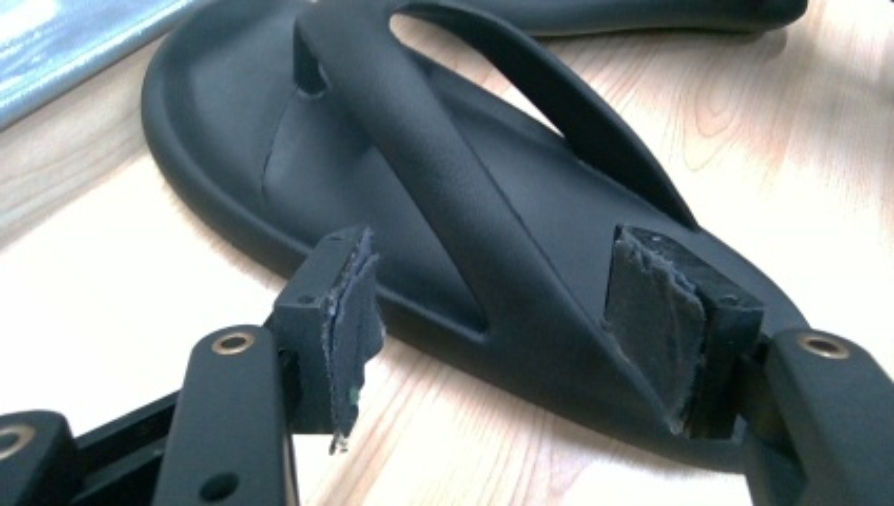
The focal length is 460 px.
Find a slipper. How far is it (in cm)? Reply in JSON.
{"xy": [317, 133], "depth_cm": 17.3}
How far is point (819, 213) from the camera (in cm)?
24.2
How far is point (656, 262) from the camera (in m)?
0.087
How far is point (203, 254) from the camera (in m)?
0.161
